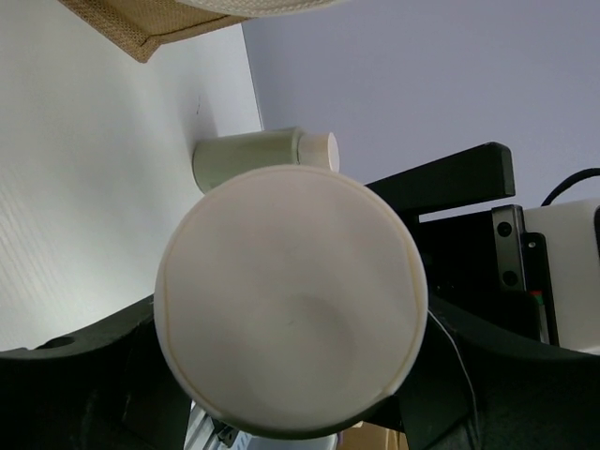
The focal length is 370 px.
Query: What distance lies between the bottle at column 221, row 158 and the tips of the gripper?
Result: The bottle at column 221, row 158 is 28 centimetres away.
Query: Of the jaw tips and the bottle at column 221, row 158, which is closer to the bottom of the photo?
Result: The jaw tips are nearer the bottom of the photo than the bottle at column 221, row 158.
